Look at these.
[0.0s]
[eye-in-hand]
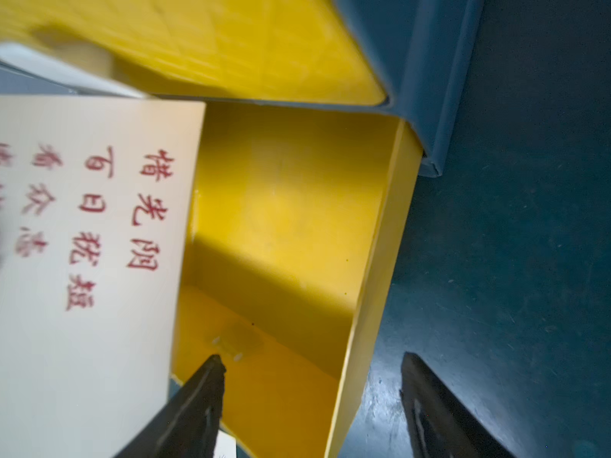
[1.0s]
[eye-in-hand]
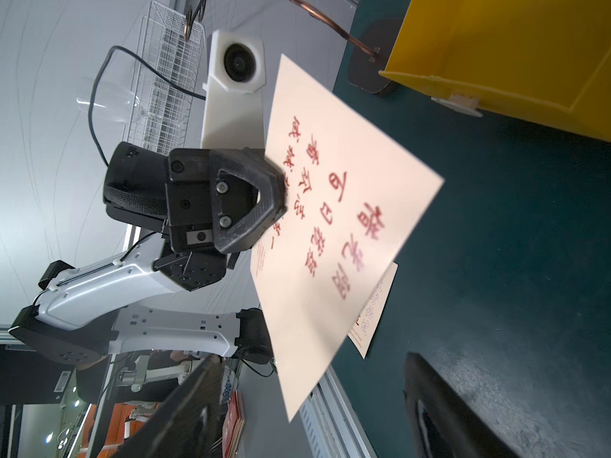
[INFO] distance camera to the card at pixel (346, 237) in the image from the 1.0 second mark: 8.8 cm
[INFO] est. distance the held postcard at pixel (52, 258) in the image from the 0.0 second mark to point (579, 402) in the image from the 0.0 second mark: 29.6 cm
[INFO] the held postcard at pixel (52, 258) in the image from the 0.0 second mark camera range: 9.2 cm
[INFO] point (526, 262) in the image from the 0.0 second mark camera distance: 18.1 cm
